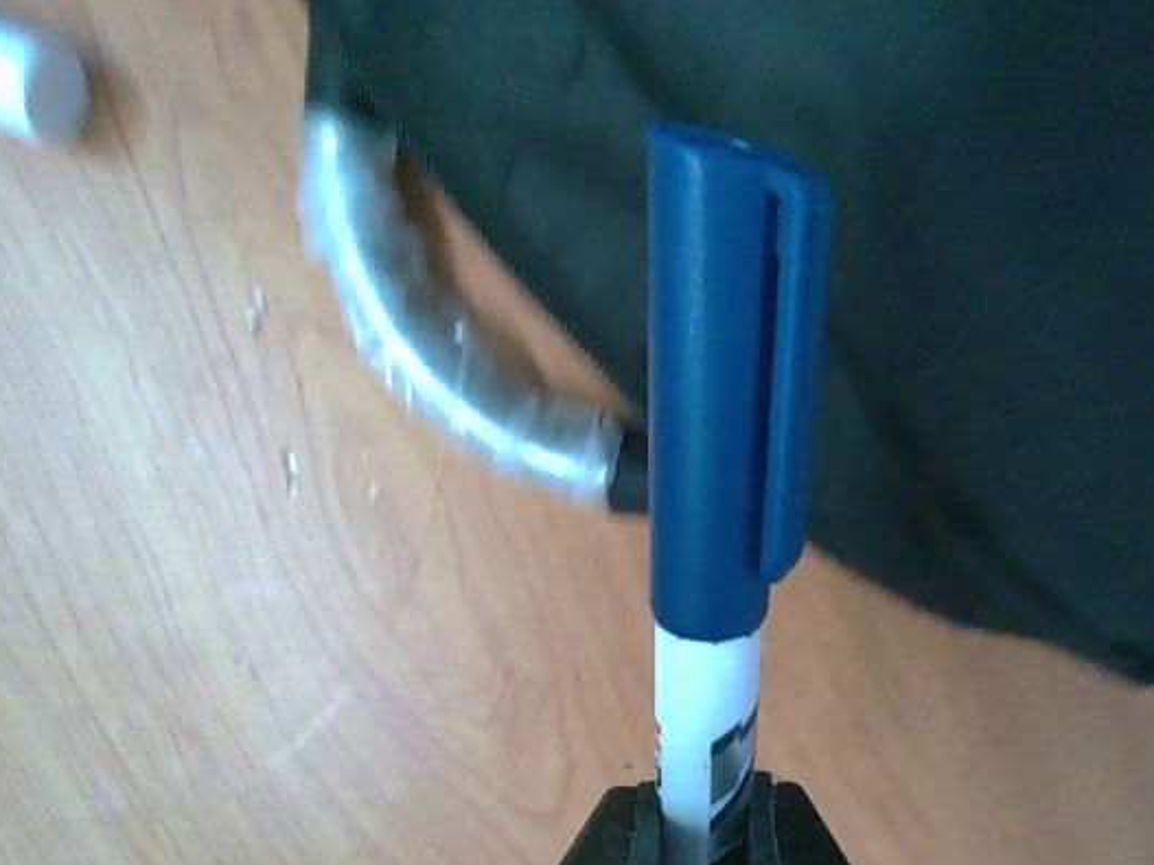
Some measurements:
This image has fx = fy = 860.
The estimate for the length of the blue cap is 1.6 inches.
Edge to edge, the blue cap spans 0.5 inches.
